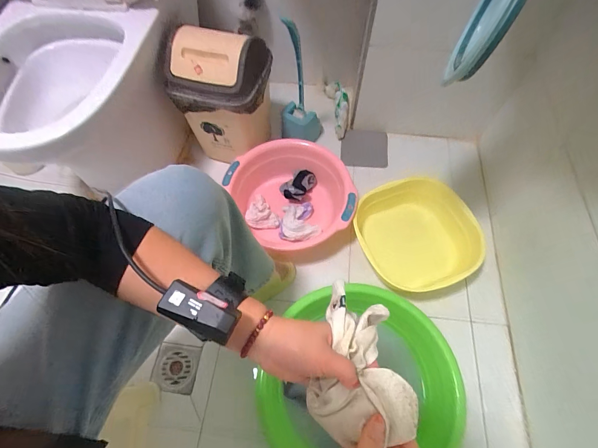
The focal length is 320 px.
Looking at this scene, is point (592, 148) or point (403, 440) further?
point (592, 148)

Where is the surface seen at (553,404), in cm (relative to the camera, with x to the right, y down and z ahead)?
(52.2, 37.1, 65.3)

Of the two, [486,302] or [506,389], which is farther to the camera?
[486,302]

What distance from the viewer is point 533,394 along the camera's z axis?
2.271 ft

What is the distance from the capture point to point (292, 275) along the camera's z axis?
831mm

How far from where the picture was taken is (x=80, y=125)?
0.91 metres

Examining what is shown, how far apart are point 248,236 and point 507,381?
2.243 feet

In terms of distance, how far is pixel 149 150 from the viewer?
3.187ft

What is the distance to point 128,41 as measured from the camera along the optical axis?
78.4 cm

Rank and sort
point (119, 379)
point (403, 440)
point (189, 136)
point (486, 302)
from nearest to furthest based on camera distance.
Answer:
point (403, 440), point (119, 379), point (486, 302), point (189, 136)

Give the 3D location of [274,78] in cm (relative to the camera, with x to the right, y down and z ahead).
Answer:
(-9.0, -53.6, 117.4)

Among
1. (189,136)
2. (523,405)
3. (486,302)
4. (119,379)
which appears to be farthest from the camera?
(189,136)

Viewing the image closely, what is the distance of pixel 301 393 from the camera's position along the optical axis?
66.7 centimetres

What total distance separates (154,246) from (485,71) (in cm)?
98.5

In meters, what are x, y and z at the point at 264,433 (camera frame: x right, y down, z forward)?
(-0.068, 0.415, 0.630)

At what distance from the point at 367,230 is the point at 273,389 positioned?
463mm

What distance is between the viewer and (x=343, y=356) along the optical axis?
31.9 centimetres

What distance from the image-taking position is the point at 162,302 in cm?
27.9

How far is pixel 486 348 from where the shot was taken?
765mm

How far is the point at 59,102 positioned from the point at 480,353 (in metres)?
1.26

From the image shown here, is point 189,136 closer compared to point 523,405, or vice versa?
point 523,405

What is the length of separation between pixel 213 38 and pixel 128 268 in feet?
2.19

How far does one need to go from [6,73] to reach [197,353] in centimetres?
85.9
